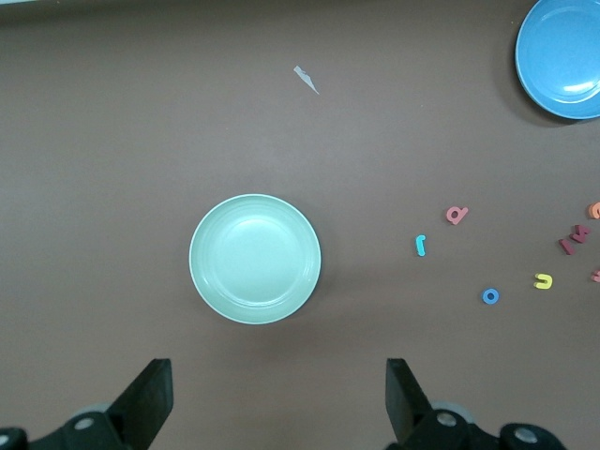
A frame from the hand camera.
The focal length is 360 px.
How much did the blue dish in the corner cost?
The photo can't show what the blue dish cost, so I can't tell.
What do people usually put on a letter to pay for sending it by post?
A postage stamp
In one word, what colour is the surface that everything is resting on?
Grey
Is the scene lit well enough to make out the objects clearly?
Yes, the lighting is soft and even enough to see the objects clearly.
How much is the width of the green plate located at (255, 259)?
About 7.8 in
